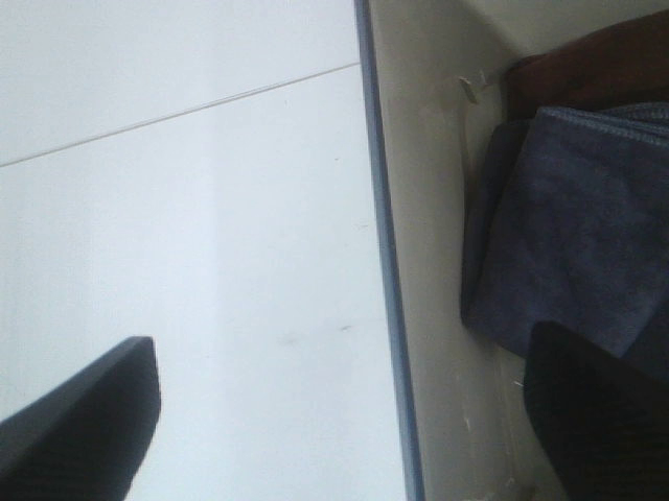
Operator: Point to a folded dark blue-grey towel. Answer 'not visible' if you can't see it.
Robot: (564, 231)
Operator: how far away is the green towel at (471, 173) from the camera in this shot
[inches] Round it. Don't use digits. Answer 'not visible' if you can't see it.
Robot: not visible
